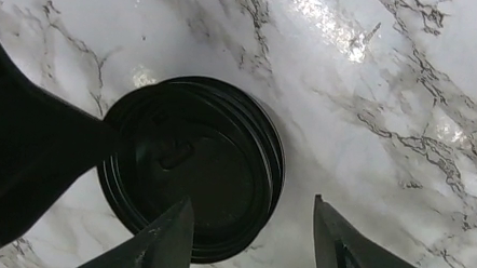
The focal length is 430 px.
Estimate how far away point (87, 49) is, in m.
0.254
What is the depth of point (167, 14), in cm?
24.0
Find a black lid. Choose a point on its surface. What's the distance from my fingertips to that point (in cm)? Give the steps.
Where the fingertips would meet: pixel (252, 209), depth: about 14.9 cm
Black lid: pixel (200, 141), depth: about 21.9 cm
Ahead = object depth - fingertip depth = 21.9 - 14.9 = 7.0 cm
Right of the fingertips: about -3.0 cm
Down from the fingertips: about -2.6 cm
Total distance = sqrt(ahead^2 + right^2 + down^2) = sqrt(7.0^2 + (-3.0)^2 + (-2.6)^2) = 8.0 cm
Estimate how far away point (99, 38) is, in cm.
25.1
